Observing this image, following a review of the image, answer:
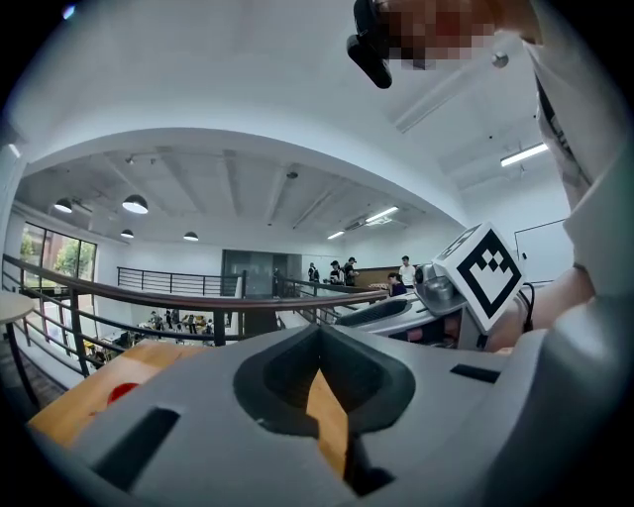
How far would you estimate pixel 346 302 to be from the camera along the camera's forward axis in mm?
1095

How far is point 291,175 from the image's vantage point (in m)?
2.42

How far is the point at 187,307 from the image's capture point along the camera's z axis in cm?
66.7

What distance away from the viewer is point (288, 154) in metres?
1.13

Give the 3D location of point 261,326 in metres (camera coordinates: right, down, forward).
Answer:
(-2.111, 2.800, 5.101)

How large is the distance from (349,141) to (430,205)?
1.59 m

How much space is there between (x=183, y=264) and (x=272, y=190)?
4601 millimetres

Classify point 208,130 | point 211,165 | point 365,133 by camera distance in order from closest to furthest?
point 208,130 → point 365,133 → point 211,165

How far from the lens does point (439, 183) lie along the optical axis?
7.411ft

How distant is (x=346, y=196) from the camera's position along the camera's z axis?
421.8 cm

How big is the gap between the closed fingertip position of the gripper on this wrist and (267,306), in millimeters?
860

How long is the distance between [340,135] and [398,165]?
35.66 inches

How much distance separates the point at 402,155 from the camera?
177.6 centimetres

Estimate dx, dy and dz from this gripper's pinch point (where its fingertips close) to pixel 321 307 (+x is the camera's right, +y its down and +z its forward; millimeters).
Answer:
(20, 340, 909)

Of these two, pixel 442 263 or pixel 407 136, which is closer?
pixel 442 263

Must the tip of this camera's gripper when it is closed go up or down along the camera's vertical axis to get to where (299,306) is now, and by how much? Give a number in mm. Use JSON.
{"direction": "down", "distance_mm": 307}

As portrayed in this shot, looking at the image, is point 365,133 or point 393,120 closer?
point 365,133

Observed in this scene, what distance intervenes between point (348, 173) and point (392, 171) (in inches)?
24.92

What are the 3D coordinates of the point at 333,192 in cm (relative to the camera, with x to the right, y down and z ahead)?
(44.5, -166.2, 403.7)

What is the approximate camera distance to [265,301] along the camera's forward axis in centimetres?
87.8

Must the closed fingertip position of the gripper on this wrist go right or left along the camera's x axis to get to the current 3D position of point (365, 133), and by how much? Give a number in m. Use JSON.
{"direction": "right", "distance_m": 0.561}

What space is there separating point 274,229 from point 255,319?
3.67 metres

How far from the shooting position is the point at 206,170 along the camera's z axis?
2970 millimetres

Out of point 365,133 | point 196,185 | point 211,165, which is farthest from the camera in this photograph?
point 196,185

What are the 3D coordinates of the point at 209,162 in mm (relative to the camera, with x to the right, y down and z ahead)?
(-2495, -2061, 2734)

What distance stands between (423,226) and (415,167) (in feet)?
10.53
